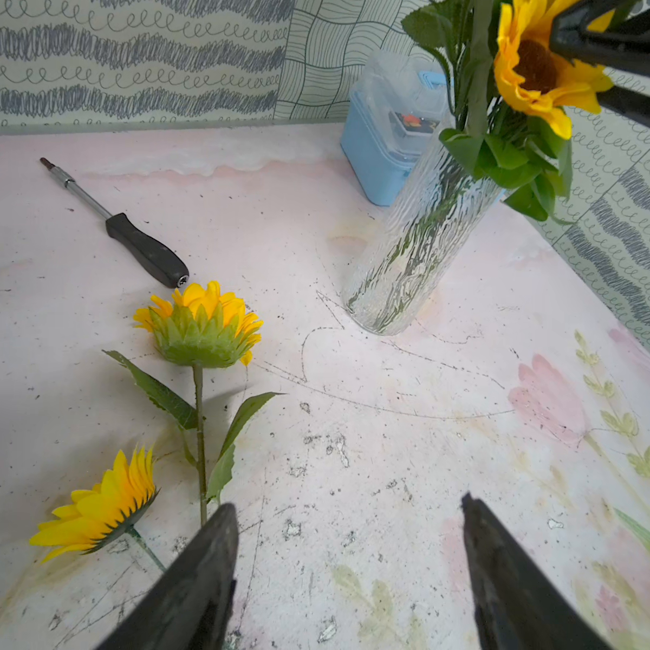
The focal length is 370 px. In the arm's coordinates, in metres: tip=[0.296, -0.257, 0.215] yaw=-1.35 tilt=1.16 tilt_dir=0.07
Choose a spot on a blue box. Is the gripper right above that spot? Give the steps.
Blue box: pixel (380, 147)
Where the gripper would land: (255, 584)
Error right in the image ≈ 0.078 m
Error up in the image ≈ 0.422 m
Image right, in the arm's axes = (cos(yaw), sin(yaw)) = (cos(-1.35), sin(-1.35)) = (0.219, -0.976)
Image up, in the arm's axes = (-sin(yaw), cos(yaw)) = (0.976, 0.219)
Move = error right × image right + error up × image up = 0.078 × (0.219, -0.976) + 0.422 × (0.976, 0.219) = (0.429, 0.016) m
Target = tip + move = (0.296, -0.257) + (0.429, 0.016) = (0.725, -0.241) m
Distance to move = √(0.429² + 0.016²) = 0.429 m
Lined up (within 0.02 m)? 0.429 ≥ 0.02, so no
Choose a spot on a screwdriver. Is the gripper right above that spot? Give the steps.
Screwdriver: pixel (146, 250)
Where the gripper would land: (255, 584)
Error right in the image ≈ -0.135 m
Error up in the image ≈ 0.225 m
Image right, in the arm's axes = (cos(yaw), sin(yaw)) = (cos(-1.35), sin(-1.35)) = (0.219, -0.976)
Image up, in the arm's axes = (-sin(yaw), cos(yaw)) = (0.976, 0.219)
Move = error right × image right + error up × image up = -0.135 × (0.219, -0.976) + 0.225 × (0.976, 0.219) = (0.190, 0.181) m
Target = tip + move = (0.296, -0.257) + (0.190, 0.181) = (0.486, -0.076) m
Distance to move = √(0.190² + 0.181²) = 0.262 m
Lined up (within 0.02 m)? 0.262 ≥ 0.02, so no
